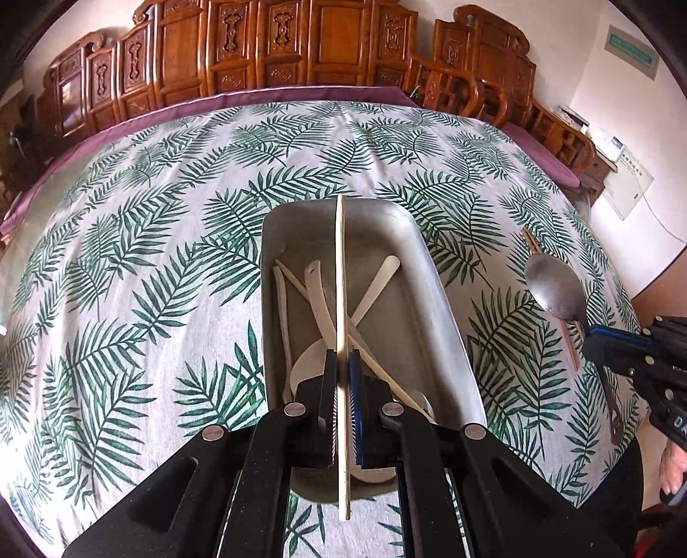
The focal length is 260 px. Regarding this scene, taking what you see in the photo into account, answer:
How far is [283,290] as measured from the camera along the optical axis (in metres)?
0.211

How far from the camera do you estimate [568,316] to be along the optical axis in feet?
0.366

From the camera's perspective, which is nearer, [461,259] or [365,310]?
[365,310]

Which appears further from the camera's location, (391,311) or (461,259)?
(461,259)

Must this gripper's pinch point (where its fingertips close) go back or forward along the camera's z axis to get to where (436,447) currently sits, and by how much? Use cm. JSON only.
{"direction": "back", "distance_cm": 6.9}

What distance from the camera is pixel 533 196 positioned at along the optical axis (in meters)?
0.383

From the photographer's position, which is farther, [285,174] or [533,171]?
[533,171]

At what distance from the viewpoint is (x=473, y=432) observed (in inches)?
2.55

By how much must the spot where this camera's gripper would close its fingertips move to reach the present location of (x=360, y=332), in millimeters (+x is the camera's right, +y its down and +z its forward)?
(14, -3, 78)

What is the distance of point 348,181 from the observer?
31.3 cm

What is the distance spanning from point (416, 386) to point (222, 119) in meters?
0.560

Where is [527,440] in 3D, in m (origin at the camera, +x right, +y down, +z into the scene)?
(0.168, 0.135, 0.168)

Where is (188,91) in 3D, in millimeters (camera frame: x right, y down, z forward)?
(-682, -888, 758)

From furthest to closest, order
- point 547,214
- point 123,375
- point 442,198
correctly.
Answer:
point 547,214, point 442,198, point 123,375

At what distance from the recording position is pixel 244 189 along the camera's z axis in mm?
288

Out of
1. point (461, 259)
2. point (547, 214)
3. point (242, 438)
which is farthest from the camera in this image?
point (547, 214)

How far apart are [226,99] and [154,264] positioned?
91.7 centimetres

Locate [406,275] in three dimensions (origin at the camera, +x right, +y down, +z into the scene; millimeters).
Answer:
(57, -15, 233)

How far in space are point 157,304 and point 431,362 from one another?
0.805ft

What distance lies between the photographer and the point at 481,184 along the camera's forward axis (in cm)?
36.3

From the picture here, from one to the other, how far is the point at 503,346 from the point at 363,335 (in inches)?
5.51

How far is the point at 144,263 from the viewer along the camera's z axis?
22.0cm

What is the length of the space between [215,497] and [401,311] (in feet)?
0.648

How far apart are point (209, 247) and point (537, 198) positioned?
1.811ft

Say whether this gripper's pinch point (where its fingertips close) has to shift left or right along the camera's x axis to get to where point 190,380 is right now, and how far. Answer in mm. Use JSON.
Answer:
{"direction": "left", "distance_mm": 118}

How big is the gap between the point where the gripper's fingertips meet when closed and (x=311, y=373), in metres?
0.045

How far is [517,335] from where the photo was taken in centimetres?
22.4
